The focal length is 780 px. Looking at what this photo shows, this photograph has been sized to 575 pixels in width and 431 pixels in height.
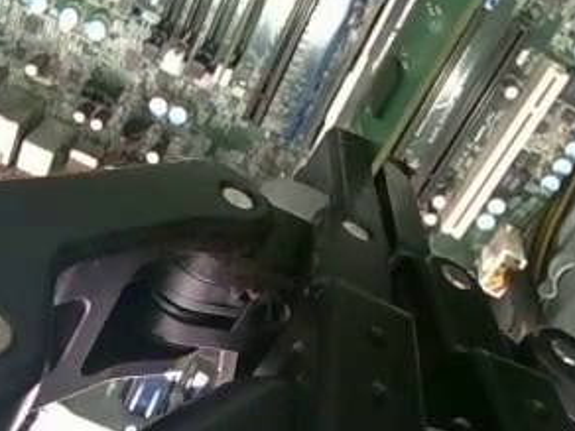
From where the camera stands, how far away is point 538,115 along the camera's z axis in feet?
1.03

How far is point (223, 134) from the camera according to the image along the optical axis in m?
0.35

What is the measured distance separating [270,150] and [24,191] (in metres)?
0.26

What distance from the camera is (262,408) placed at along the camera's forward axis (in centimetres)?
8.6

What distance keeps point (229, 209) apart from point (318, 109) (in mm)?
228

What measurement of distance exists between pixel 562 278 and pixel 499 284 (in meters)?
0.03

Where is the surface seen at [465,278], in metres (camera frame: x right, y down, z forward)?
(0.031, 0.011, 0.133)

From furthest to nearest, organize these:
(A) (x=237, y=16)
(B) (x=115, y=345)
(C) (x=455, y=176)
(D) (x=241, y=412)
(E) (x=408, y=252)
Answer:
(C) (x=455, y=176), (A) (x=237, y=16), (E) (x=408, y=252), (B) (x=115, y=345), (D) (x=241, y=412)

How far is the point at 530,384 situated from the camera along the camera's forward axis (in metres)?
0.10

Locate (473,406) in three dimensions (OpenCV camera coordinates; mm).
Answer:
(24, 24, 99)

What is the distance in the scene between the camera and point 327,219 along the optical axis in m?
0.13

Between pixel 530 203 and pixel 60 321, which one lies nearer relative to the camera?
pixel 60 321

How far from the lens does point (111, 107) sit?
355 millimetres

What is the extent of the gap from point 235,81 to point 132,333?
0.24 meters

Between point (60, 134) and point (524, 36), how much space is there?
20.5 cm

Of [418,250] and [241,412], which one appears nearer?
[241,412]

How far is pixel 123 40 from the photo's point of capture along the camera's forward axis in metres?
0.34

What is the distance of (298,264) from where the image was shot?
127 mm

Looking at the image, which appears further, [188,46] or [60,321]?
[188,46]

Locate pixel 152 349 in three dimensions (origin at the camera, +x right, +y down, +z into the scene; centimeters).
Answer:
(-1.9, 1.9, 10.9)

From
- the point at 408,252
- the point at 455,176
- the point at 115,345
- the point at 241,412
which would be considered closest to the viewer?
the point at 241,412

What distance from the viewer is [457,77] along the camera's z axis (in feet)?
1.07
